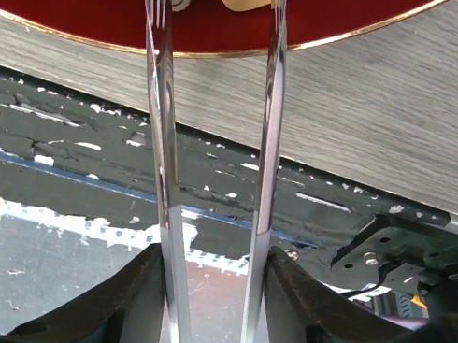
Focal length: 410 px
Question: How far forward is the red plate at 84,7, measured from the fingertips along where the gripper points?
A: 445mm B: 66mm C: 125mm D: 235mm
Answer: B: 66mm

Question: How far does the red plate at 84,7 sit to either side of the jaws?
A: left by 46mm B: right by 46mm
Answer: A: left by 46mm

